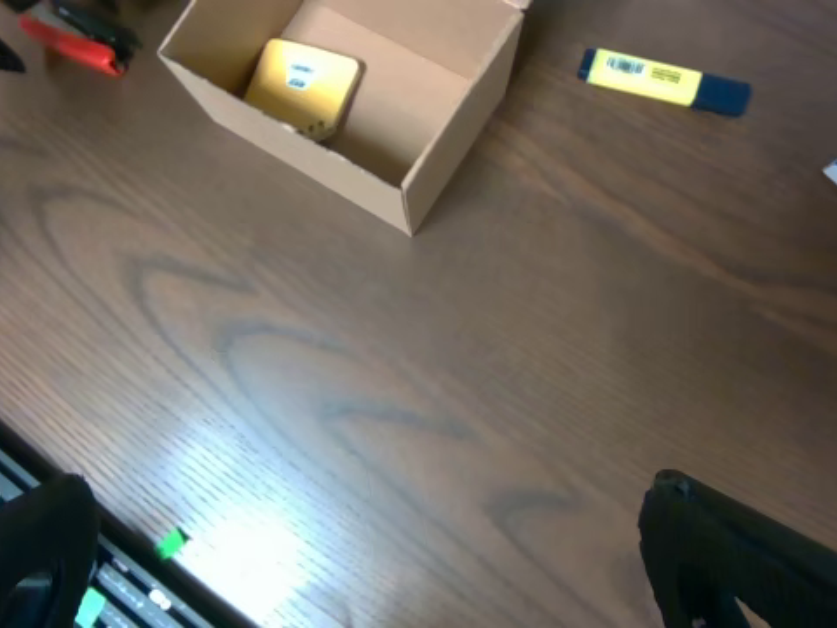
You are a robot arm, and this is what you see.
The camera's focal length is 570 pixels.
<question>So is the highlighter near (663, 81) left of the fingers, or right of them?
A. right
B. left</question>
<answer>A</answer>
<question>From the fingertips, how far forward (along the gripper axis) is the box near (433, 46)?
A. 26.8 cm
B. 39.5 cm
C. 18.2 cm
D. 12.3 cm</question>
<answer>B</answer>
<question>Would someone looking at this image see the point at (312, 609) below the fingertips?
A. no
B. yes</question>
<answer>B</answer>
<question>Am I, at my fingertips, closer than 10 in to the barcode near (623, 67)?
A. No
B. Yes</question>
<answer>A</answer>
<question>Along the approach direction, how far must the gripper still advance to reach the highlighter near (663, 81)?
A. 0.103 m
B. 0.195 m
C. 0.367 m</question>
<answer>C</answer>
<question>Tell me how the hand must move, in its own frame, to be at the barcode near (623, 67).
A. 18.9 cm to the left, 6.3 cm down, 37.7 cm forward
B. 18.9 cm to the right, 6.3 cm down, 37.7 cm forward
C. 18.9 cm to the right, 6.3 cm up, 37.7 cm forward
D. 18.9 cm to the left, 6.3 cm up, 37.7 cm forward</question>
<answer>C</answer>
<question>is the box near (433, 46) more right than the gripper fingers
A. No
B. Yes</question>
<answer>B</answer>
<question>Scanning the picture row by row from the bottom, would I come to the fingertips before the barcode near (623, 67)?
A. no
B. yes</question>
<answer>B</answer>
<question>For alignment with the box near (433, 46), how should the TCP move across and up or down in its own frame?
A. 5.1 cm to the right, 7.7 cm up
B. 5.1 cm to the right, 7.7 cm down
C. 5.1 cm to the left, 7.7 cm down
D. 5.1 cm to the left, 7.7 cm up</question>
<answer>A</answer>
